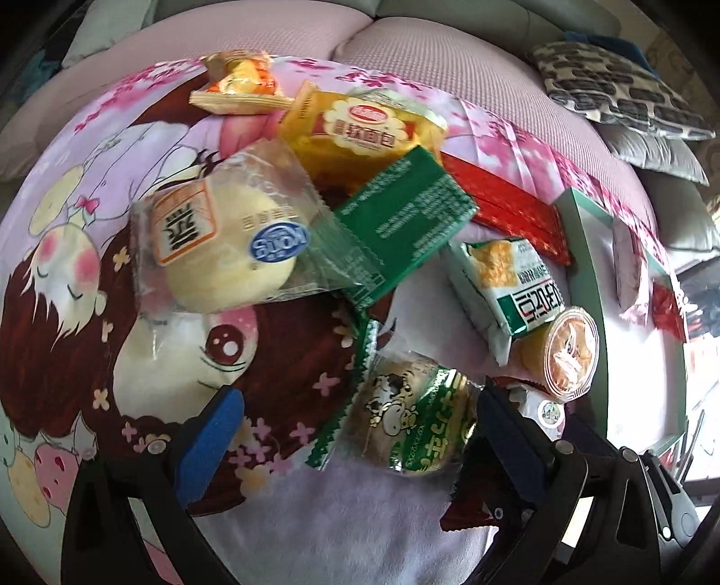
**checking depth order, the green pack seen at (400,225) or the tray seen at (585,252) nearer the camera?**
The nearer to the camera, of the green pack seen at (400,225) and the tray seen at (585,252), is the green pack.

